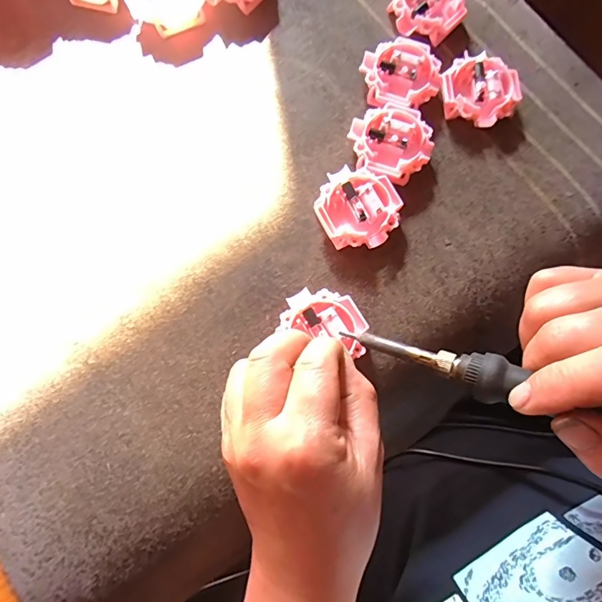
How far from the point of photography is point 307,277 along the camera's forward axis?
10.66 inches

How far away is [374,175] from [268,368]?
150 mm

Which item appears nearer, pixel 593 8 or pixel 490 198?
pixel 490 198

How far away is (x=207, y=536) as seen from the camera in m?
0.248

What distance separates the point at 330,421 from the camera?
0.187m

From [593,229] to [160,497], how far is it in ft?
1.075

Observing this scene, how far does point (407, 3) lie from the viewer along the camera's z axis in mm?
303

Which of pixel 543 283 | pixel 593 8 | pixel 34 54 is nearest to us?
pixel 543 283

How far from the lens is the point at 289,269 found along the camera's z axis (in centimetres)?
27.2

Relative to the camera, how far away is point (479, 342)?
0.272 meters

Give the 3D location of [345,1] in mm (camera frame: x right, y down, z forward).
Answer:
(34, -227, 321)

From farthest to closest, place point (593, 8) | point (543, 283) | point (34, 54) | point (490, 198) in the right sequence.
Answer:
1. point (593, 8)
2. point (34, 54)
3. point (490, 198)
4. point (543, 283)

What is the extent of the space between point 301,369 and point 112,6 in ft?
1.006

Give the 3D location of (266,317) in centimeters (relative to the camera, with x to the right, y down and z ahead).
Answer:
(-2.2, 1.1, 26.6)

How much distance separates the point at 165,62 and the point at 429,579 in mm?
407

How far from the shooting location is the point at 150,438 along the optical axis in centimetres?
24.8

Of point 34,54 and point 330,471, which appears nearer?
point 330,471

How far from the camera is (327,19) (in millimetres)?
316

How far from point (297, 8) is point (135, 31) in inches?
4.79

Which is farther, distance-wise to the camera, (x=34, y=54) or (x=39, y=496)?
(x=34, y=54)

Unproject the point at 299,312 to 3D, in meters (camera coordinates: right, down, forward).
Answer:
(-0.001, 0.007, 0.253)

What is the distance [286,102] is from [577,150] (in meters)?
0.208

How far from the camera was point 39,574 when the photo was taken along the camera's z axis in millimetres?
232
